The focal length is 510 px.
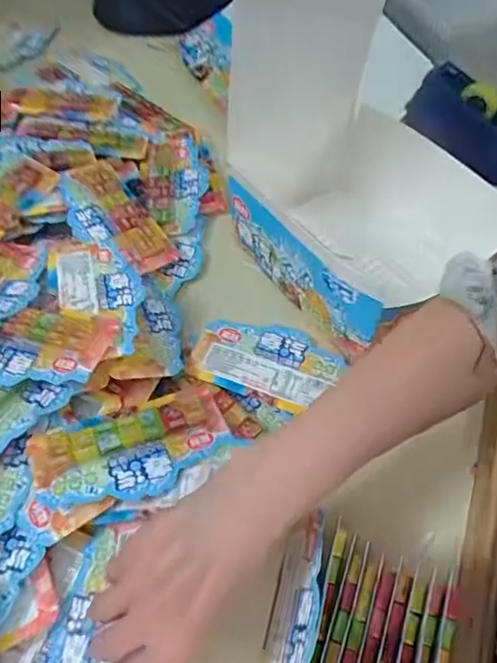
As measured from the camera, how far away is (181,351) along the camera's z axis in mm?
448

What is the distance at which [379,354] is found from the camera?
0.313 metres

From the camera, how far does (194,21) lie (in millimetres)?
733

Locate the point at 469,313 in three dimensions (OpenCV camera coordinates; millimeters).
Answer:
(136, -11, 310)

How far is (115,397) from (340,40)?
0.434 metres

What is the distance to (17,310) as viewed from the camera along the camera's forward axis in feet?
1.385

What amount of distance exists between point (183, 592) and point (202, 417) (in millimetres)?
151

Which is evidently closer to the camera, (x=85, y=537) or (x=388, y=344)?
(x=388, y=344)

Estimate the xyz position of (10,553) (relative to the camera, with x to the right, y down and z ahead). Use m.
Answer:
(-0.164, 0.153, 0.348)

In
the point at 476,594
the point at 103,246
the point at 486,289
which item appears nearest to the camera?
the point at 486,289

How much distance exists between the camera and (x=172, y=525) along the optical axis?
0.943 feet

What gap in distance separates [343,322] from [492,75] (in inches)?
18.68

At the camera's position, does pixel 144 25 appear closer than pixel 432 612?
No

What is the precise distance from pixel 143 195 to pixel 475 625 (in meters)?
0.481

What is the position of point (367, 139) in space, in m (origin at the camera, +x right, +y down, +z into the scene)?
(0.118, -0.191, 0.504)

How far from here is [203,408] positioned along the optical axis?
41.0 cm

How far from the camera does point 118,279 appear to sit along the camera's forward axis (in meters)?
0.453

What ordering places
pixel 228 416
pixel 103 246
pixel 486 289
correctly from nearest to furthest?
pixel 486 289 < pixel 228 416 < pixel 103 246

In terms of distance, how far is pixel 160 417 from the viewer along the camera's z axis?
15.69 inches

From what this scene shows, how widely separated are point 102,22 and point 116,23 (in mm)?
23

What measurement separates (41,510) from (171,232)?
29.3 centimetres

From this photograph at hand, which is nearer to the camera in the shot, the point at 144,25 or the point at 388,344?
the point at 388,344

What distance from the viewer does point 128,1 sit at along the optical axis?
750 mm
